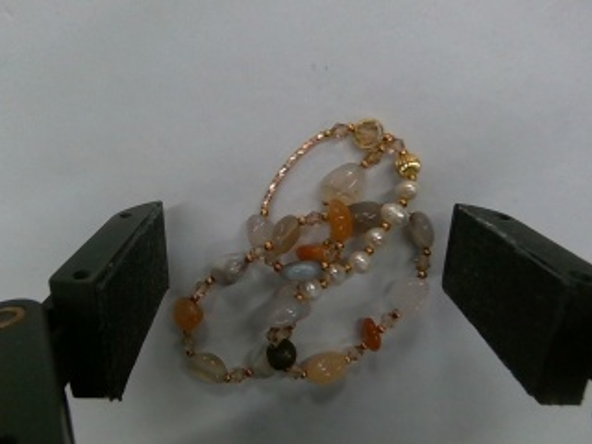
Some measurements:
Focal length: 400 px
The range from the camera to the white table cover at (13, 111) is 10.0 cm.
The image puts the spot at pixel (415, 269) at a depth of 10.9 cm.
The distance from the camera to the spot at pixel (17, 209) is 10.3 cm.
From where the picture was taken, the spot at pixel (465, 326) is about 11.3 cm away.
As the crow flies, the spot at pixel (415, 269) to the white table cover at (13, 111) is 11.4 cm.
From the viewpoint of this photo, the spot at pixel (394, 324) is 10.9 cm away.
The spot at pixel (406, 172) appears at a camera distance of 10.5 cm.
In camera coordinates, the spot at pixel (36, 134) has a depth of 10.1 cm.
